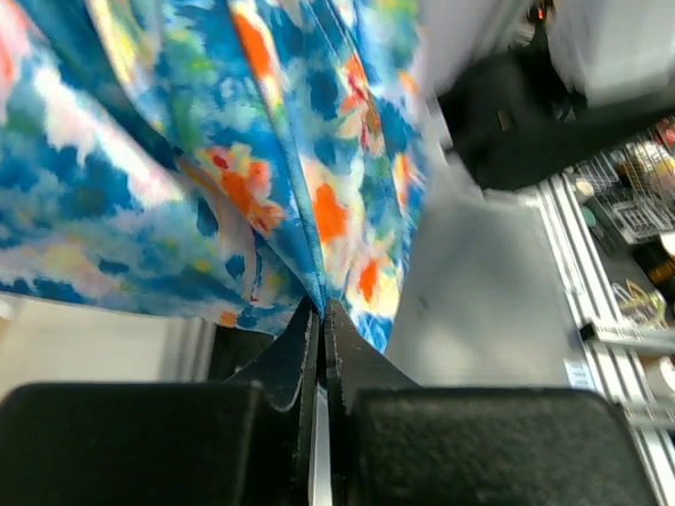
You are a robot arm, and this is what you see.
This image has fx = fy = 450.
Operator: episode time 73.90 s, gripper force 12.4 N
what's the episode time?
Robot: 73.90 s
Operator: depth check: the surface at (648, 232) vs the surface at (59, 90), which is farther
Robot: The surface at (648, 232)
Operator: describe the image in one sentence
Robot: A black two-finger gripper is pinching a blue floral cloth, with a blurry grey surface, a metal rail and some cluttered items in the background.
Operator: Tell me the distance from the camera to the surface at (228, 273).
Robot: 13.7 cm
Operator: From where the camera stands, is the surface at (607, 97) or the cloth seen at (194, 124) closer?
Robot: The cloth seen at (194, 124)
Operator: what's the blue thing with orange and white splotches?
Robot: a piece of floral fabric
